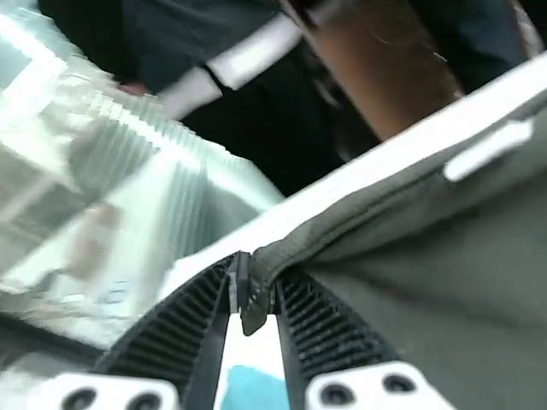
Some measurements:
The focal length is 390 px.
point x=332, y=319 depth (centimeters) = 10
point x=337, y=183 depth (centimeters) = 55
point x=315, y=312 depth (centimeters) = 10
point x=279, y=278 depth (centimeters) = 12
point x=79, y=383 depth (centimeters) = 7
